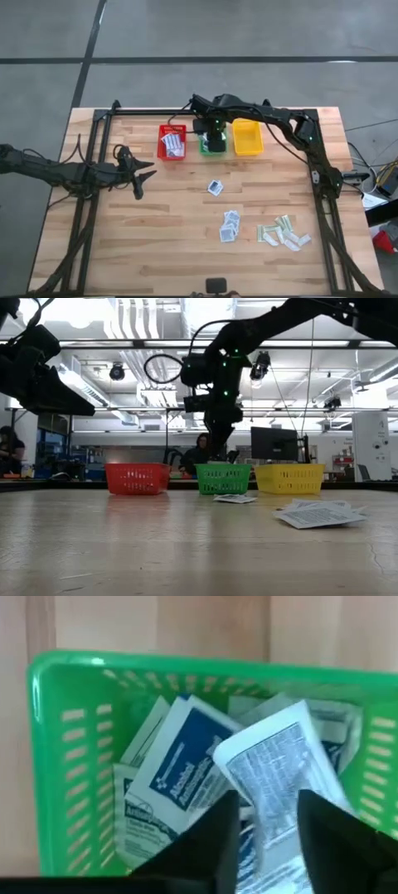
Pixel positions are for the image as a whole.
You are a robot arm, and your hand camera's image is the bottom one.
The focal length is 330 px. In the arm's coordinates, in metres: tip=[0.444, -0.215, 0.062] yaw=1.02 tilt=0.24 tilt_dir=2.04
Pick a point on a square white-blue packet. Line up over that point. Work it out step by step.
Square white-blue packet: pixel (279, 788)
Going straight down, the gripper lands at: (270, 802)
Offset right in the picture ~ 0.003 m
Offset up in the picture ~ 0.004 m
Picture right, in the arm's axes = (cos(yaw), sin(yaw)) = (cos(1.02), sin(1.02)) = (0.523, 0.852)
Picture up, in the arm's axes = (-sin(yaw), cos(yaw)) = (-0.852, 0.523)
Move = offset right * picture right + offset up * picture up = 0.003 * (0.523, 0.852) + 0.004 * (-0.852, 0.523) = (-0.002, 0.005) m
Goal = tip + move = (0.444, -0.215) + (-0.002, 0.005) = (0.442, -0.210) m
Length of the move = sqrt((-0.002)**2 + 0.005**2) = 0.005 m
Lined up already (within 0.02 m)? 0.005 < 0.02, so yes
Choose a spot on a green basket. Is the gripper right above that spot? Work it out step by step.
Green basket: pixel (57, 763)
Going straight down, the gripper lands at: (270, 802)
Offset right in the picture ~ -0.071 m
Offset up in the picture ~ 0.014 m
Picture right, in the arm's axes = (cos(yaw), sin(yaw)) = (cos(1.02), sin(1.02)) = (0.523, 0.852)
Picture up, in the arm's axes = (-sin(yaw), cos(yaw)) = (-0.852, 0.523)
Move = offset right * picture right + offset up * picture up = -0.071 * (0.523, 0.852) + 0.014 * (-0.852, 0.523) = (-0.049, -0.053) m
Goal = tip + move = (0.444, -0.215) + (-0.049, -0.053) = (0.395, -0.268) m
Length of the move = sqrt((-0.049)**2 + (-0.053)**2) = 0.072 m
Lined up (within 0.02 m)? 0.072 >= 0.02, so no
